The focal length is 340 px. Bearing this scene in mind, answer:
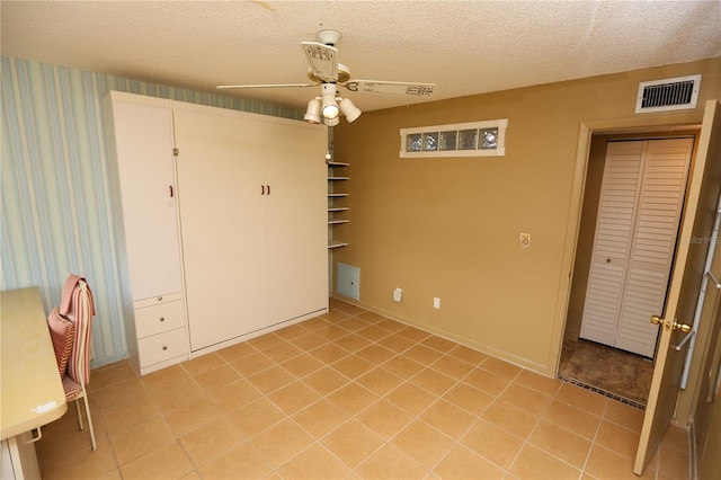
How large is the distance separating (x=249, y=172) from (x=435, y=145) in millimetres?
1804

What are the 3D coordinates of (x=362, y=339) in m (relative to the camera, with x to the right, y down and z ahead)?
(0.02, 1.01, 3.50)

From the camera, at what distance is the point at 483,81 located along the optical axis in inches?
105

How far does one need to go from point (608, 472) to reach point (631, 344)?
1899 millimetres

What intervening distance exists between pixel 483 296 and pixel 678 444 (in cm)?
155

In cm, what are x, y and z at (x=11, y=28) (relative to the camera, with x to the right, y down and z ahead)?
(-187, -113, 185)

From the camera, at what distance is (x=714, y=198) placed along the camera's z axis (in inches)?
83.3

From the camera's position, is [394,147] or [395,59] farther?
[394,147]

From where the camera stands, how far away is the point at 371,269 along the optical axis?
13.7 ft

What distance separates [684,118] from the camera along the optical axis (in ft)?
7.13

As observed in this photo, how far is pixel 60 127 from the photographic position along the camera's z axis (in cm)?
253

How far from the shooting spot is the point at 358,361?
308 cm

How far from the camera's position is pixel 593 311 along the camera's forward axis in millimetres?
3547

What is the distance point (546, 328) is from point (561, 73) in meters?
1.96

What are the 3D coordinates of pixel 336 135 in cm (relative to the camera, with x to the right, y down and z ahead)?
(-30, -131, 433)

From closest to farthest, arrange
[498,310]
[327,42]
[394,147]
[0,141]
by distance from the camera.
[327,42] < [0,141] < [498,310] < [394,147]

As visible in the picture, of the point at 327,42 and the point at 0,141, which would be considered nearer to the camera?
the point at 327,42

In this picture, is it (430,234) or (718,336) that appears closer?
(718,336)

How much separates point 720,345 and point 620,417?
31.5 inches

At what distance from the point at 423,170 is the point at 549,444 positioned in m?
2.47

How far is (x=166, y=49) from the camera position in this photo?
6.97ft

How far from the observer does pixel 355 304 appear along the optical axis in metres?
4.43

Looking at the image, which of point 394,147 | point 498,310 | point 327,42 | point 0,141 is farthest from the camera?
point 394,147
